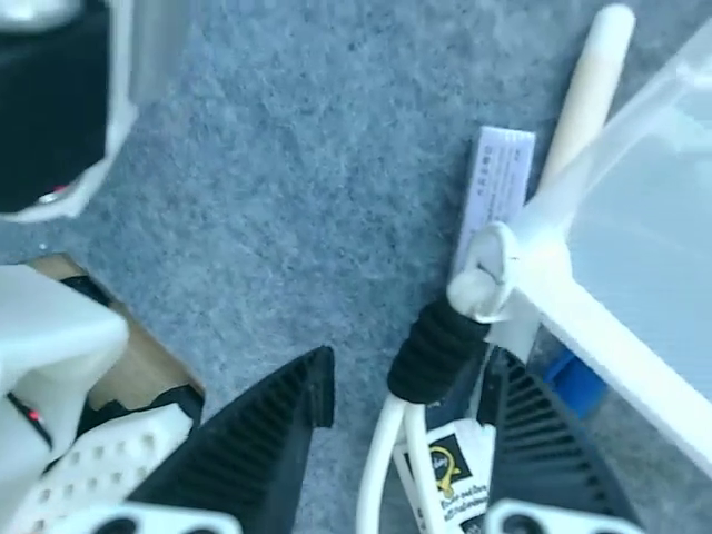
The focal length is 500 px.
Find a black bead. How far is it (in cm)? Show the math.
Position in the image: (436, 346)
Edge pixels: (407, 337), (460, 372)
Size in pixels = √((460 − 407)² + (372 − 337)²) = 64 px
Physical size ≈ 1.6 cm
Distance from the camera = focal length × physical size ÷ size in pixels = 500 × 1.6 ÷ 64 = 12.5 cm
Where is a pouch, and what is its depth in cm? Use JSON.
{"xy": [634, 234], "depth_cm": 14.9}
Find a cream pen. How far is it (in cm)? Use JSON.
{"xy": [584, 79], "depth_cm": 14.4}
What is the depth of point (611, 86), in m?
0.143
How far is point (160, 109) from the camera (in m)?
0.170
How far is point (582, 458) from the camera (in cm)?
8.8
